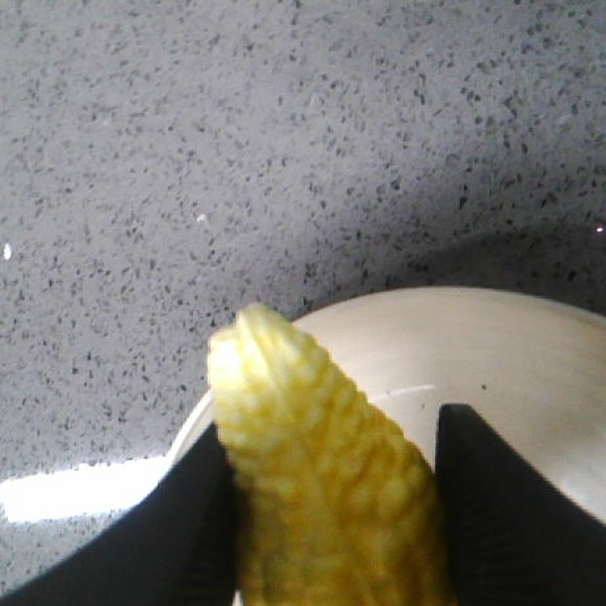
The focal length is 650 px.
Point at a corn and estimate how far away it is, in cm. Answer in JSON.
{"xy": [341, 538], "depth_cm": 9.6}
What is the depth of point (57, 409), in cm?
25.1
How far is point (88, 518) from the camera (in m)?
0.25
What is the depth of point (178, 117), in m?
0.22
